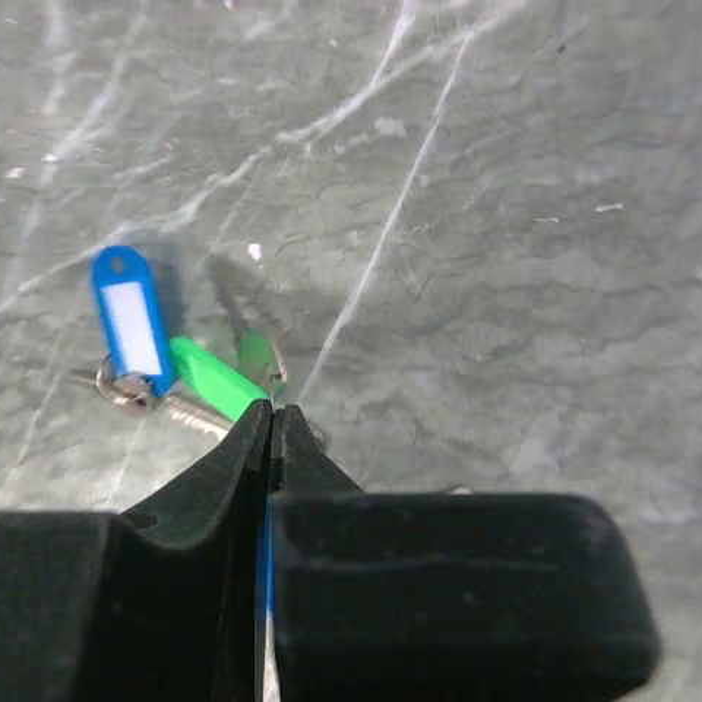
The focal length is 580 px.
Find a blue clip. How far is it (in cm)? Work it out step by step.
Pixel: (122, 278)
Endpoints: (114, 246), (145, 378)
Span in pixels = √((145 - 114)² + (378 - 246)²) = 136 px
Physical span ≈ 4.2 cm
Depth = focal length × physical span / span in pixels = 580 × 4.2 / 136 = 17.9 cm
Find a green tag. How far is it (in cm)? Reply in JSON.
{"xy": [220, 386], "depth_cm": 17.2}
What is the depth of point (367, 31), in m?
0.168
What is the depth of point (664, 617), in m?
0.171
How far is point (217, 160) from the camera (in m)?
0.177
